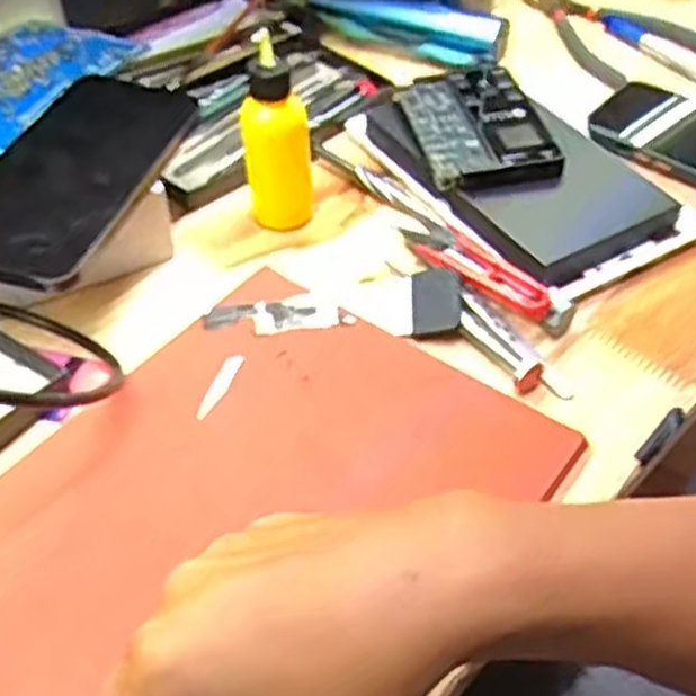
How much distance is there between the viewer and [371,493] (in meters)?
0.392

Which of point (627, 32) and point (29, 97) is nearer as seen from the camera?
point (29, 97)

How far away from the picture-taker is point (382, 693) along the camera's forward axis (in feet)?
0.779

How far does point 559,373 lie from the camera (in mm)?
428

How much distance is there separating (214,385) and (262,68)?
0.160 m

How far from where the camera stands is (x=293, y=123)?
0.462m

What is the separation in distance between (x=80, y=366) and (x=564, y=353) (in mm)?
240

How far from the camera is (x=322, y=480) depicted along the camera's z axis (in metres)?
0.393

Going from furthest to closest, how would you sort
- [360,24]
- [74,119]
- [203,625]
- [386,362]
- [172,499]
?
[360,24]
[74,119]
[386,362]
[172,499]
[203,625]

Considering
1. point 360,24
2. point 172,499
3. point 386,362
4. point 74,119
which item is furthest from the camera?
point 360,24

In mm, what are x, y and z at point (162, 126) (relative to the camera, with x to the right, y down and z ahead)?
(-100, -119, 484)

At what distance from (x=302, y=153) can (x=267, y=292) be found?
78 mm

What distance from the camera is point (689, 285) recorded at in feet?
1.523

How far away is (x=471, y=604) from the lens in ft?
0.780

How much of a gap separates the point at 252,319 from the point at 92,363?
80 mm

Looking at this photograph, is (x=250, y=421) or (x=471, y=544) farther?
(x=250, y=421)

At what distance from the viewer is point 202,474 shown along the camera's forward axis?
1.261 ft

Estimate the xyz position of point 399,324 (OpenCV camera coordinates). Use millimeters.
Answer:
(26, -11, 444)

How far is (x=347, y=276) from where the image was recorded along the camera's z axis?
46.9 centimetres

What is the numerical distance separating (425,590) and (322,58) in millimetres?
457

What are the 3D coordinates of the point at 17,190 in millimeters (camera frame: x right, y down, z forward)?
(-159, -75, 434)

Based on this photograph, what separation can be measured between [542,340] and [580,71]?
0.839ft

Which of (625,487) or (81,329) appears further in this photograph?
(81,329)
